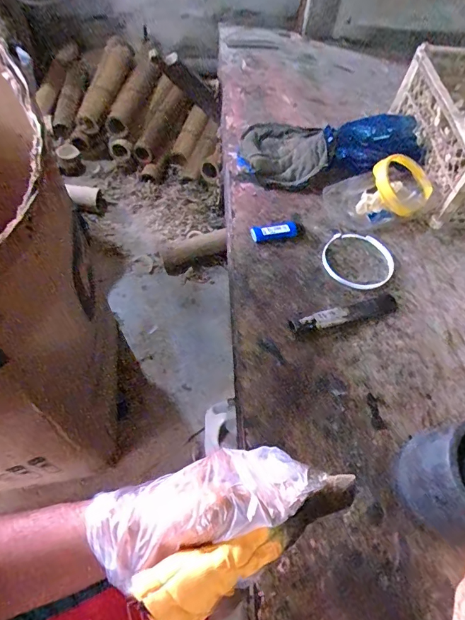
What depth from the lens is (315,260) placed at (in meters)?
0.586

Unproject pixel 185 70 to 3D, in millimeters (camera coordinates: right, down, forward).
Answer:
(-151, -773, 1317)

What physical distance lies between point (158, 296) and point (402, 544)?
2.946 feet

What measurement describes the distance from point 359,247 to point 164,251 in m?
0.708

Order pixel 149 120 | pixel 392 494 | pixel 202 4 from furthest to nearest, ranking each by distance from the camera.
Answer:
pixel 202 4 → pixel 149 120 → pixel 392 494

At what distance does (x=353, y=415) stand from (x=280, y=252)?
0.803 feet

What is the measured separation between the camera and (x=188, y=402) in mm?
1051

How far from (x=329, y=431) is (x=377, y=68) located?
2.607 ft

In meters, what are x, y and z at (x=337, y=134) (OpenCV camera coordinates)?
(0.171, -0.286, 0.666)

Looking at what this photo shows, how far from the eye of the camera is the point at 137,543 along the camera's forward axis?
0.975 feet

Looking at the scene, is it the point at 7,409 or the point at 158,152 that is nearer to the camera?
the point at 7,409

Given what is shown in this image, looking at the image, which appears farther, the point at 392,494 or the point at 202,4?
the point at 202,4

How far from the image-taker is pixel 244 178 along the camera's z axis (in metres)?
0.654

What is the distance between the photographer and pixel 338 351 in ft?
1.684

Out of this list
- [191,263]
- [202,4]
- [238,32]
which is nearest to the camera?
[238,32]

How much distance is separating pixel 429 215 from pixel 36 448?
73.1cm

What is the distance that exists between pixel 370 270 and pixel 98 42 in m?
1.361

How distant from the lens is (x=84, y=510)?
0.310 metres

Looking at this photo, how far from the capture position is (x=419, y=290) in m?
0.581

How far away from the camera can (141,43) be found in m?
1.688

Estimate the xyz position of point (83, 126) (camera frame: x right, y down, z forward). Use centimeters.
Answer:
(-46.0, -56.6, 126.0)

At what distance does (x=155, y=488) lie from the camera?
1.040 feet

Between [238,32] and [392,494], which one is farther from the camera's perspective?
[238,32]
